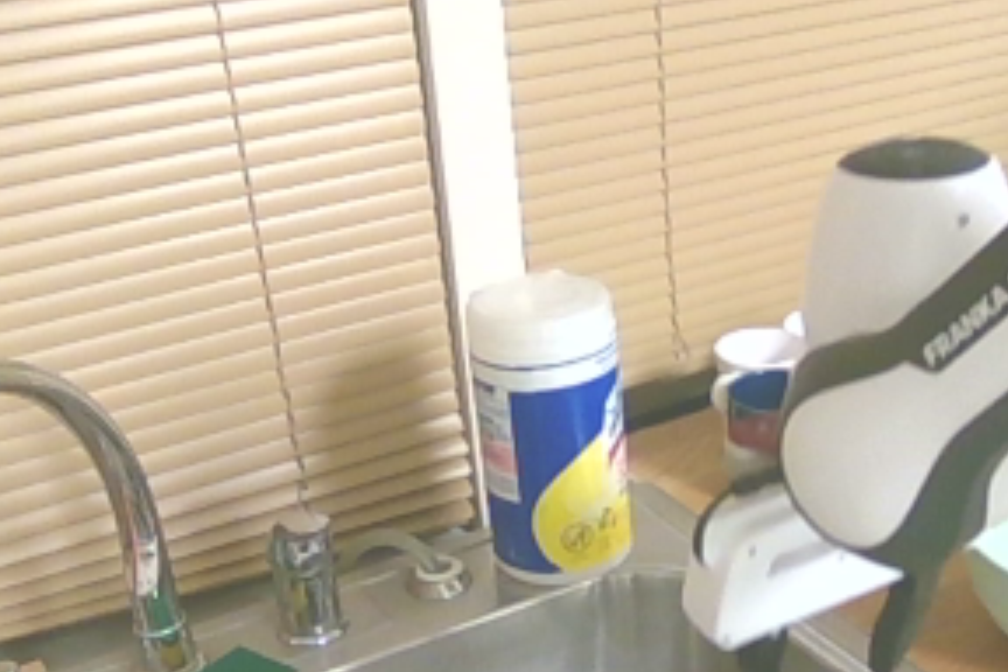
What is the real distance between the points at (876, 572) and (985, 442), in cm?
26.0
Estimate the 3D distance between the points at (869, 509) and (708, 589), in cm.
17.9
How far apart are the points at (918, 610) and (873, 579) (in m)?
0.068
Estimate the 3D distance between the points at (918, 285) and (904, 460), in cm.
12.4
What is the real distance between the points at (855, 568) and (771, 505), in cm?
7.5
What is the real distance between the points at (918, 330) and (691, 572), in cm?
24.4
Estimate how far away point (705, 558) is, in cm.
70.1
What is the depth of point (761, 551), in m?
0.695
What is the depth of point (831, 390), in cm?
55.2
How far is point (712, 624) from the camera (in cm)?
71.1
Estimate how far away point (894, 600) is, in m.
0.807
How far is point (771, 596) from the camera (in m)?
0.718
